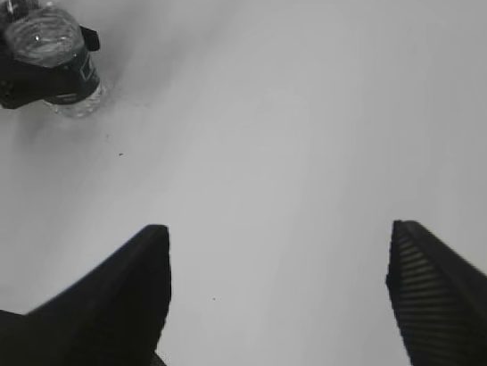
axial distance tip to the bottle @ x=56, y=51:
299 mm
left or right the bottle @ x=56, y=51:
left
